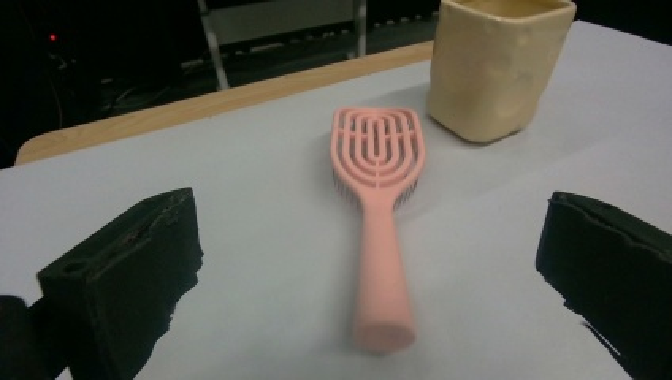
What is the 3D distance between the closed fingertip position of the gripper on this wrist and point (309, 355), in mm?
112

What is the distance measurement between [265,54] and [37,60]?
3.991ft

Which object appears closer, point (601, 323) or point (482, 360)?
point (601, 323)

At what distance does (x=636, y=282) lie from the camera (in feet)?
0.207

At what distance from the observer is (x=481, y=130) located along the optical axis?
0.302m

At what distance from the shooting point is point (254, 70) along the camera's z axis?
1.924m

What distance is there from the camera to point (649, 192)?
0.876 feet

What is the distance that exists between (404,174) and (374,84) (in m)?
0.199

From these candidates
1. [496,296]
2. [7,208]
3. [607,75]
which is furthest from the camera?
[607,75]

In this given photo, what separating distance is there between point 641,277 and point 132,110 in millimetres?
1918

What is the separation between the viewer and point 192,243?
8.3 cm

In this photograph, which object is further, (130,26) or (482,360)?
(130,26)

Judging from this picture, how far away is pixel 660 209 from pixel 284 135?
0.312 m

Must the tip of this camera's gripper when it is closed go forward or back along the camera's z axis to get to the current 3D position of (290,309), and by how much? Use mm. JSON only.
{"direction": "forward", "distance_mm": 92}

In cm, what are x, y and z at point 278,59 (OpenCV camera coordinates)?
(-34.3, -77.6, 203.3)

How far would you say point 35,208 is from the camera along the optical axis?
10.88 inches

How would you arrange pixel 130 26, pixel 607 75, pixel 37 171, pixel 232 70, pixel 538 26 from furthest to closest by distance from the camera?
pixel 232 70 > pixel 130 26 > pixel 607 75 > pixel 37 171 > pixel 538 26

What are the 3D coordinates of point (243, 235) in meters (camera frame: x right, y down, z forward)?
(-0.067, 0.032, 0.249)

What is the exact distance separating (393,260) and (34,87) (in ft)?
4.527

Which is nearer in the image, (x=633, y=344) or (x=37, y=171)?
(x=633, y=344)

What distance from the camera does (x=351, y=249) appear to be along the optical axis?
0.237 meters

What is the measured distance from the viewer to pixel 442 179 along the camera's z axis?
0.935 ft

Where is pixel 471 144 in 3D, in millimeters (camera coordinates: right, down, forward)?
(126, -42, 319)

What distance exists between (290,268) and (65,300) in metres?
0.175

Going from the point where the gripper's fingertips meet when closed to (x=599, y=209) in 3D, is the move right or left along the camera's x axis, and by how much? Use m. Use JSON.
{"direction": "right", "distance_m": 0.046}

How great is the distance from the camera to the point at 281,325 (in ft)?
0.650

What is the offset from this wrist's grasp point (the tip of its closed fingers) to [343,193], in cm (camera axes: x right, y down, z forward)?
(-0.4, -0.5, 15.1)
